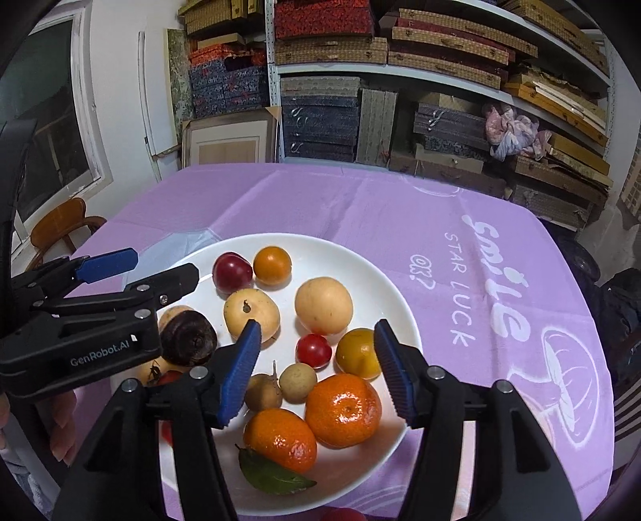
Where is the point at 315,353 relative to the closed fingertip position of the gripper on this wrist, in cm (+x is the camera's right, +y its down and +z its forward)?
(-0.2, 2.6, 3.6)

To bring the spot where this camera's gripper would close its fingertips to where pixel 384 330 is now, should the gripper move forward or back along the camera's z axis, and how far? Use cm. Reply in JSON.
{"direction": "back", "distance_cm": 2.4}

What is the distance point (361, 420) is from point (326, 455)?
1.73 inches

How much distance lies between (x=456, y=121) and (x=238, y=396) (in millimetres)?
1228

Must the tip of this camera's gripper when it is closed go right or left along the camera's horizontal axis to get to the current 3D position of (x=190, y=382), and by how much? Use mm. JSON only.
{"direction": "left", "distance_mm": 43}

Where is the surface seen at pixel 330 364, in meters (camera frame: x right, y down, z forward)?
(0.011, 0.078, 0.181)

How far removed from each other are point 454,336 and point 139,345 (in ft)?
0.788

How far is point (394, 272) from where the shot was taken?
26.8 centimetres

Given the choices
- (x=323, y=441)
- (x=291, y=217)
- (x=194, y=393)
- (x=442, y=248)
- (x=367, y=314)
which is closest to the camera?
(x=194, y=393)

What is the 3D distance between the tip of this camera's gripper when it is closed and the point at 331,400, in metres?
0.041

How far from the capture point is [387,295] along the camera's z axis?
7.90 inches

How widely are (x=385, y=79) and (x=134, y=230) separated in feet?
3.928

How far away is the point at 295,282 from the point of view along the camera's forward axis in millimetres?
244

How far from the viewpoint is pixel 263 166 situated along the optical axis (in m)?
0.537

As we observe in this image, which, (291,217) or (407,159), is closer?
(291,217)

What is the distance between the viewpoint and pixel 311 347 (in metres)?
0.166

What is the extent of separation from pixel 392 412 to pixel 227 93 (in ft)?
5.068

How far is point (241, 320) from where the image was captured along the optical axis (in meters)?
0.175

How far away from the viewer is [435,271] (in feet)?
0.874

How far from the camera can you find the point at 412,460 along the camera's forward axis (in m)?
0.122

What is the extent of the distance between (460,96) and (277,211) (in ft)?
3.703

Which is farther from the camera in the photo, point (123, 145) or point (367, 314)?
point (123, 145)

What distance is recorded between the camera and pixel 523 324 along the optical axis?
198mm

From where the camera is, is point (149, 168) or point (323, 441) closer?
point (323, 441)

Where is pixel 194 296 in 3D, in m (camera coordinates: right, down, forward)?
(-0.124, 0.034, 0.227)

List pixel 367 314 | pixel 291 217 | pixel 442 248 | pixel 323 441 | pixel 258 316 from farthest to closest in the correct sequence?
pixel 291 217, pixel 442 248, pixel 367 314, pixel 258 316, pixel 323 441

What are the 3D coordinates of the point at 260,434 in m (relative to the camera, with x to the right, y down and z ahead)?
(-0.030, 0.090, 0.105)
